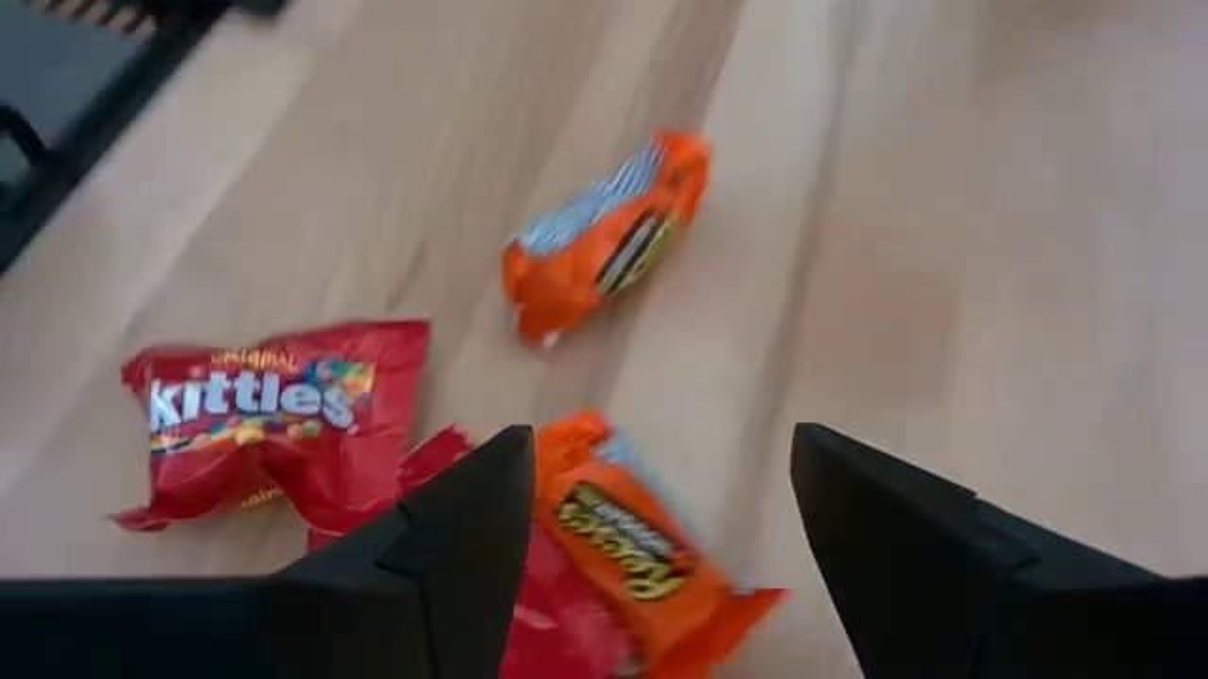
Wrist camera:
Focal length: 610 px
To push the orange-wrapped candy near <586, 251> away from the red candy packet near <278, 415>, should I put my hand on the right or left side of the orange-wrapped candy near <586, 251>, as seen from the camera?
Left
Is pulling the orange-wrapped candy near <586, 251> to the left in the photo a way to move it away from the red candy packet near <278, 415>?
No
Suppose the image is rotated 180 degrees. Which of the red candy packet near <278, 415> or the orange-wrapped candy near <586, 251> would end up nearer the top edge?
The red candy packet
